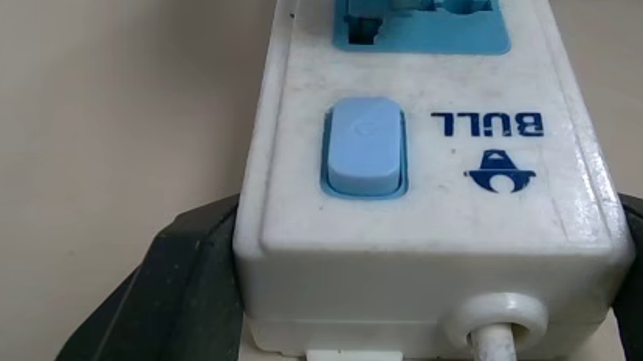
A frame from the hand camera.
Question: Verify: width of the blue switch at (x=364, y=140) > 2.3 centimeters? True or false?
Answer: False.

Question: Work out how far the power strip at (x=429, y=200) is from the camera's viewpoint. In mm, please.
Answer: 88 millimeters.

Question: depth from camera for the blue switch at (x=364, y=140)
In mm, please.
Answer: 92 millimeters.

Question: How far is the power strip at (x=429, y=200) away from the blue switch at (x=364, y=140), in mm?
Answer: 13 millimeters.

